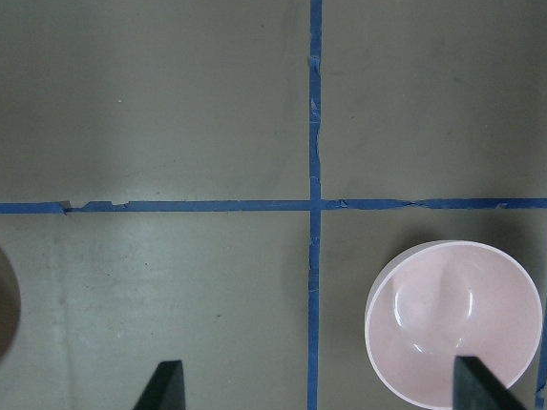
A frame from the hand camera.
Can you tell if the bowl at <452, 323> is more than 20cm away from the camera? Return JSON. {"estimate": true}
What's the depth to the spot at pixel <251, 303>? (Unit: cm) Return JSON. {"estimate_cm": 42.9}
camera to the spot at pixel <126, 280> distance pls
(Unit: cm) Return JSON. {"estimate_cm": 42.5}
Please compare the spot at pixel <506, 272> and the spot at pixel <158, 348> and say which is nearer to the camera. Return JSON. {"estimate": "spot at pixel <506, 272>"}
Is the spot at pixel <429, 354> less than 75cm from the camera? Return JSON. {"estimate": true}
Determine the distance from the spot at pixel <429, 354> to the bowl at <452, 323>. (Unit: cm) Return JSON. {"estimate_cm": 3.8}
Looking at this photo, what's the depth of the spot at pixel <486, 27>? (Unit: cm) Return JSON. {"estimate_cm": 38.7}
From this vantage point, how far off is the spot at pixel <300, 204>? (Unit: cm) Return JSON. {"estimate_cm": 41.3}
